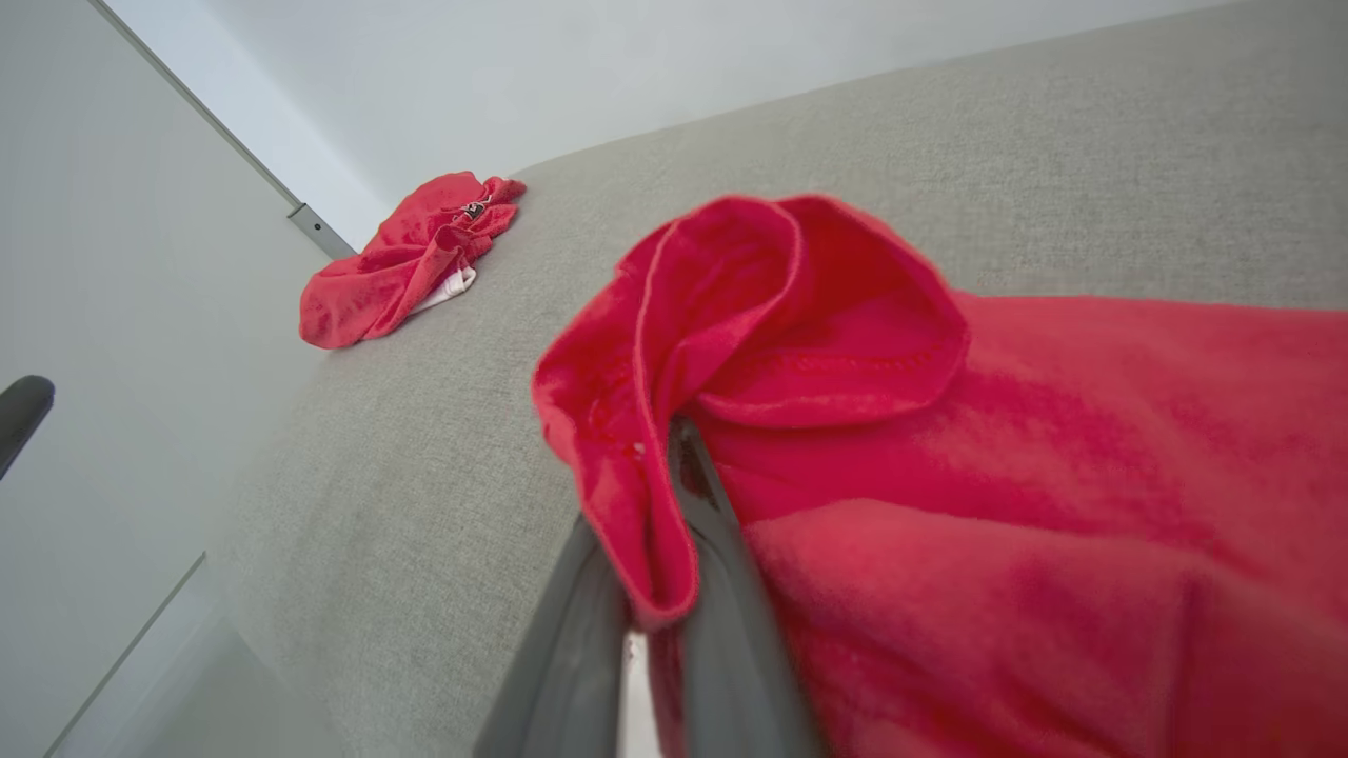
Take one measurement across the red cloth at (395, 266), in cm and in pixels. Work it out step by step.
Real size ≈ 20.9 cm
Endpoints: (307, 341), (501, 178)
Size in the image = √((501 − 307)² + (341 − 178)²) = 253 px
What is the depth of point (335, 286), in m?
0.384
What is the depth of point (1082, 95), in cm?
19.1
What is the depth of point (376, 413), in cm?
33.3
